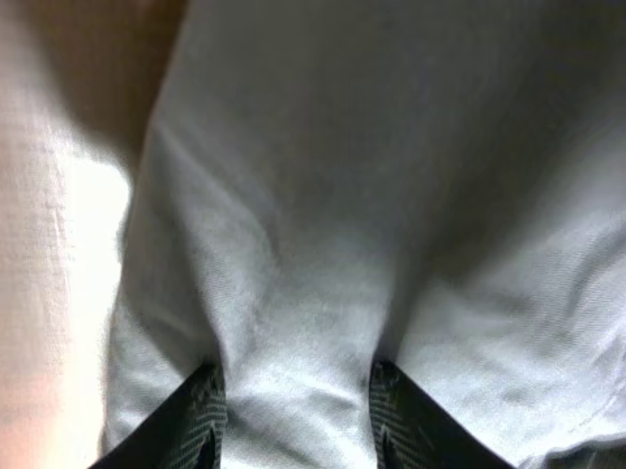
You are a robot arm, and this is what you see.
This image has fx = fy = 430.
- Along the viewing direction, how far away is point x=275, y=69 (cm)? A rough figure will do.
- 8 centimetres
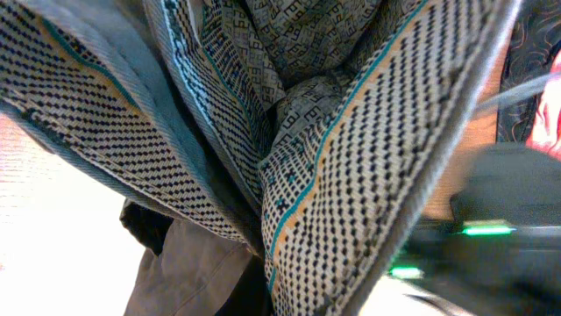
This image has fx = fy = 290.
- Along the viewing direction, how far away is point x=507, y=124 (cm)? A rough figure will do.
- 55 centimetres
